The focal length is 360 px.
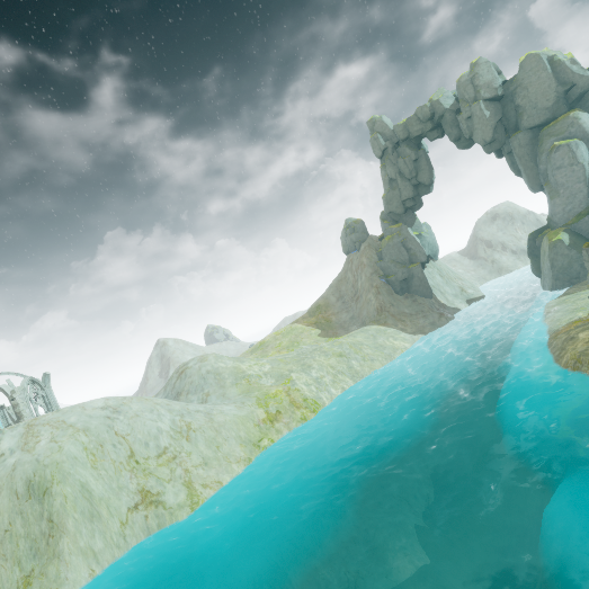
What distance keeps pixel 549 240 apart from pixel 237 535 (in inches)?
1616

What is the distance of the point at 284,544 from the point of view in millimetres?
19101

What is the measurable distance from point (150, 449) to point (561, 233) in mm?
43632

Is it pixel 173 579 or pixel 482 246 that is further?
pixel 482 246

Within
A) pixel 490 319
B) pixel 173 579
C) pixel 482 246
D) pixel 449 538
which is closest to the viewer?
pixel 173 579

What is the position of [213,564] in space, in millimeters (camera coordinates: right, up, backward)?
(-4275, -14351, -18459)

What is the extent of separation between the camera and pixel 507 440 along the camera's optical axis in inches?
860

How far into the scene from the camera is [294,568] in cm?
1834

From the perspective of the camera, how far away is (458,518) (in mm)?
23083

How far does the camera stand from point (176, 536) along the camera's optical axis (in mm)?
20257

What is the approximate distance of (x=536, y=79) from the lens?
41.1 meters

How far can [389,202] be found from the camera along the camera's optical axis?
2143 inches

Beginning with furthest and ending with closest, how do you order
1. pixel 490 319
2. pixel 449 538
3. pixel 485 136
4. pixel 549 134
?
pixel 490 319, pixel 485 136, pixel 549 134, pixel 449 538

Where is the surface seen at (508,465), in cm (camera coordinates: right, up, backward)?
(1296, -1040, -2116)

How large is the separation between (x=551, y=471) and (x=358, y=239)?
144 ft

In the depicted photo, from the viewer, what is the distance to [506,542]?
20.4 meters

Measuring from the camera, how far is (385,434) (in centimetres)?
2788

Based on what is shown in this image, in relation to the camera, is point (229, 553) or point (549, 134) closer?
point (229, 553)

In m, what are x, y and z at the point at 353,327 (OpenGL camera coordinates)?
(8.23, -4.71, -50.08)

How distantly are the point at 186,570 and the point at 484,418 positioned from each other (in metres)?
26.3

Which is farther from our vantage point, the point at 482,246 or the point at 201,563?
the point at 482,246

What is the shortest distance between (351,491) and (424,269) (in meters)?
37.9

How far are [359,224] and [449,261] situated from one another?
28.5 meters
